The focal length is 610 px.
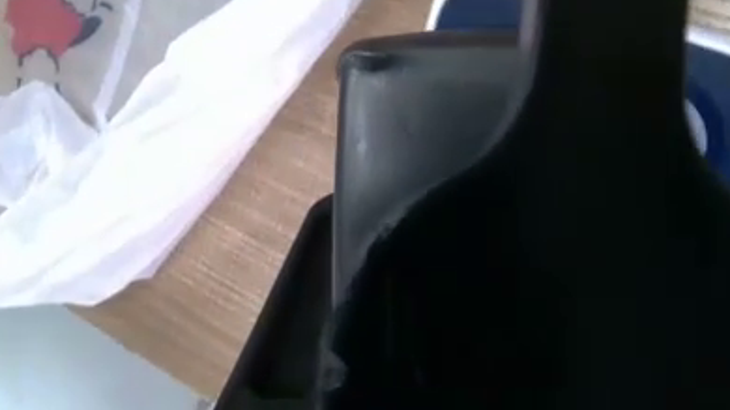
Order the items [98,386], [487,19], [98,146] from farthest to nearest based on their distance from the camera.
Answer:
[98,386], [98,146], [487,19]

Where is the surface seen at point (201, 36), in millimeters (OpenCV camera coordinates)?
(-53, -55, 206)

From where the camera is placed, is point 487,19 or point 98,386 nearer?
point 487,19

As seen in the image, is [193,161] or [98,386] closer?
[193,161]

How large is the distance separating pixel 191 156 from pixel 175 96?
21 millimetres

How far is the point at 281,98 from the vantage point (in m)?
0.221

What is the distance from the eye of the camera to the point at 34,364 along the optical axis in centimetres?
145.0

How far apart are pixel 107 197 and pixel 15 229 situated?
1.27 inches

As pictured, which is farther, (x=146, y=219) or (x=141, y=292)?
(x=141, y=292)

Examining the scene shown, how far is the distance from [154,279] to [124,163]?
0.316ft

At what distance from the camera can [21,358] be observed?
146.7 cm

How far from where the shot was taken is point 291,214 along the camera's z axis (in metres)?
0.260

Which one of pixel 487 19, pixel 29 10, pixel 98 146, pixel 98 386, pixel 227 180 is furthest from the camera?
pixel 98 386

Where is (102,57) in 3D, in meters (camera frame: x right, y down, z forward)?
(-0.123, -0.069, 0.299)

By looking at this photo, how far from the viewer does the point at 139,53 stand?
0.290 metres

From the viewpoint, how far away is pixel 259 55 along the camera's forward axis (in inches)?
8.00

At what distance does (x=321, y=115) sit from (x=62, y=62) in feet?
0.472

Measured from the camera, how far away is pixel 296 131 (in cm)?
25.7

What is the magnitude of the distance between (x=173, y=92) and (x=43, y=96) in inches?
4.60

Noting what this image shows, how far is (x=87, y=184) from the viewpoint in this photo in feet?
0.709

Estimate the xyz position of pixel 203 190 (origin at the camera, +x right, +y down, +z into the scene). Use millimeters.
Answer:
(-62, -6, 239)

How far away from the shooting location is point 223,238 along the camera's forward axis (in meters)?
0.276

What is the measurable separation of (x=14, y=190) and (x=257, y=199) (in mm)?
105
